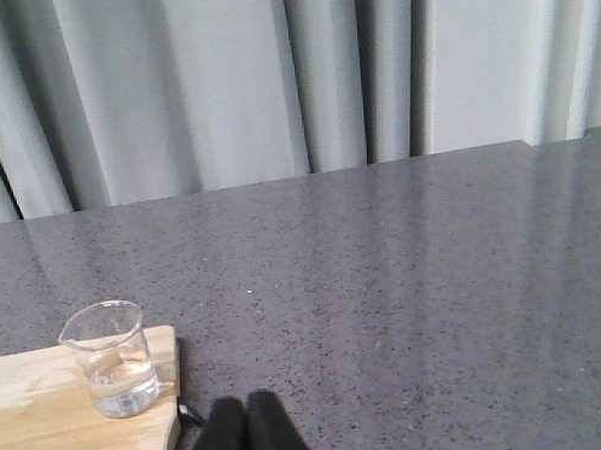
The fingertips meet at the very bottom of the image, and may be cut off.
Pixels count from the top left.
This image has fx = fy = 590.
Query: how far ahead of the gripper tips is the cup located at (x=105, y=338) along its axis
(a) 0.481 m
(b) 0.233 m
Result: (b)
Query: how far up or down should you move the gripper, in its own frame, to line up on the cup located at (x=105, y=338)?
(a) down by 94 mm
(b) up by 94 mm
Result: (a)
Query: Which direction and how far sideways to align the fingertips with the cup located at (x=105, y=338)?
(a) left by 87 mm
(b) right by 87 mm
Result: (a)
